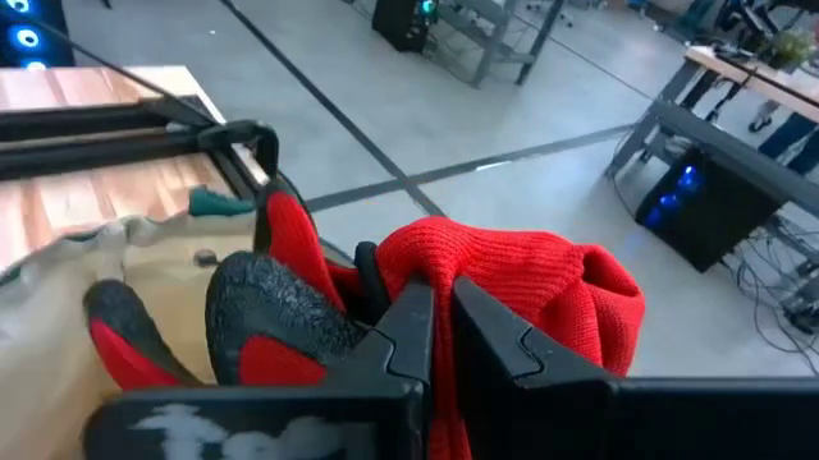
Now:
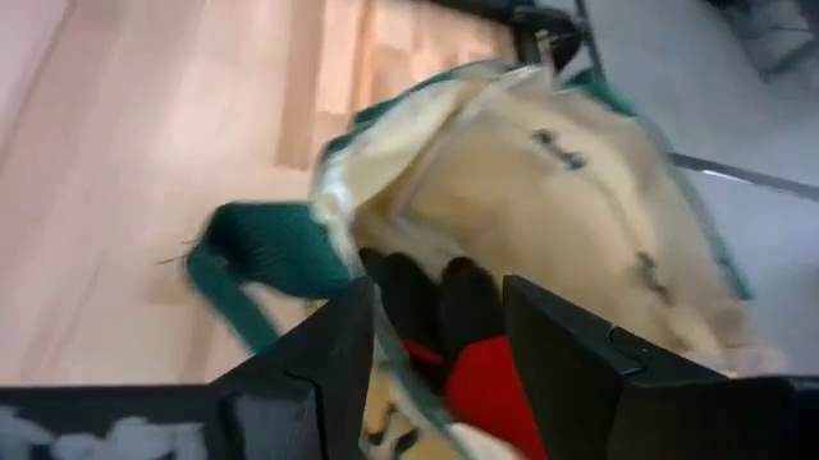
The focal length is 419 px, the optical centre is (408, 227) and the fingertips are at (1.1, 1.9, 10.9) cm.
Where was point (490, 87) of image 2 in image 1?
[99, 254]
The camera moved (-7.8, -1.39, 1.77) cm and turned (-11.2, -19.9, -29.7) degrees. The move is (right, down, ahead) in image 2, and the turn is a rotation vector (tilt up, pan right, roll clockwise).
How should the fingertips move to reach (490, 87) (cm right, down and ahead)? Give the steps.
Same point in image 1: (99, 254)
Lens distortion: small
Corrected for the turn = (99, 254) rotated by (11.2, 19.9, 29.7) degrees = (314, 73)
Shift in x = 314 - 490 = -176 px
Pixels from centre = 314 - 408 = -94 px
Depth = (focal length × move right - pixels from centre × move ahead) / shift = (419 × (-7.8) - (-94) × 1.77) / (-176) = (-3268.2 - (-166.38)) / (-176) = -3101.82 / (-176) = 17.6 cm
Right of the camera = (x - centre x) × depth / focal length = (490 - 408) × 17.6 / 419 = 3.4 cm
Down from the camera = (y - centre y) × depth / focal length = (87 - 227) × 17.6 / 419 = -5.9 cm
From the fingertips = (right, down, depth) - fingertips = (3.4, -5.9, 17.6) - (1.1, 1.9, 10.9) = (2.3, -7.8, 6.7) cm
Would closing now pinch that exact spot? no
